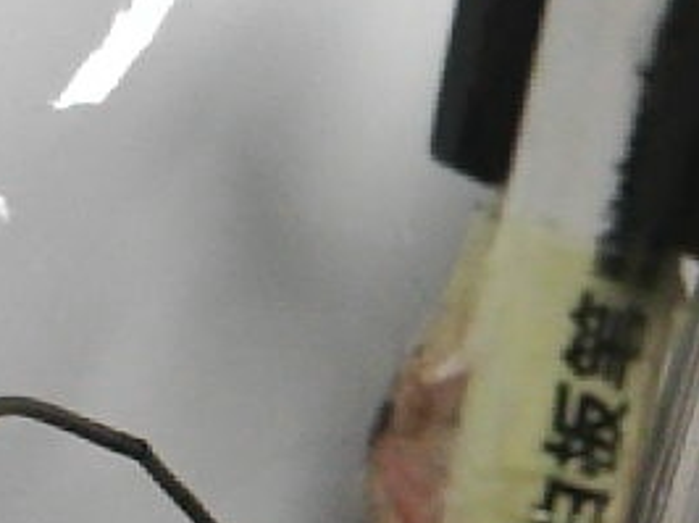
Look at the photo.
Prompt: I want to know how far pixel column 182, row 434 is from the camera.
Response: Estimated at 19.9 cm.

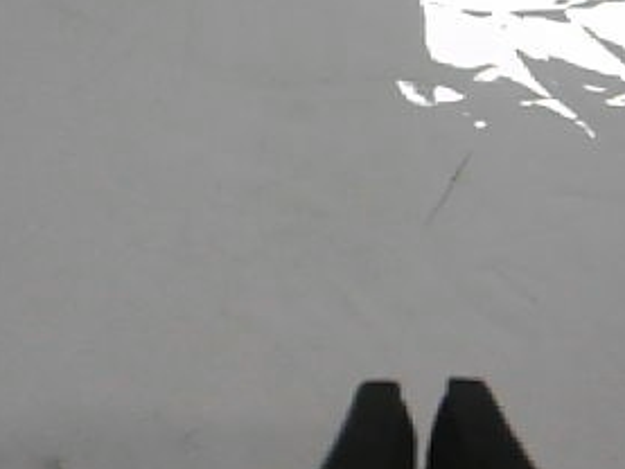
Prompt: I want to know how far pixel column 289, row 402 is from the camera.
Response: Estimated at 20.3 cm.

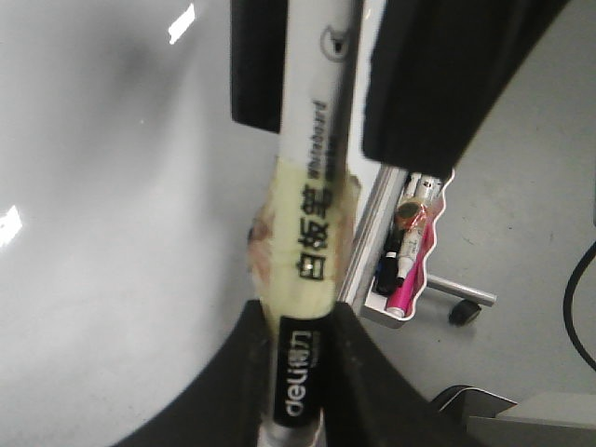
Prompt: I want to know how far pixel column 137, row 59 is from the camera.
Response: Estimated at 18.9 cm.

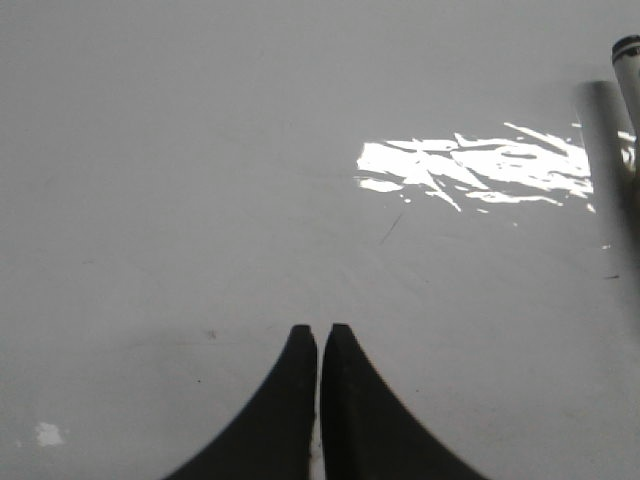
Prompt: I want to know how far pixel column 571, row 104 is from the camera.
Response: Estimated at 23.8 cm.

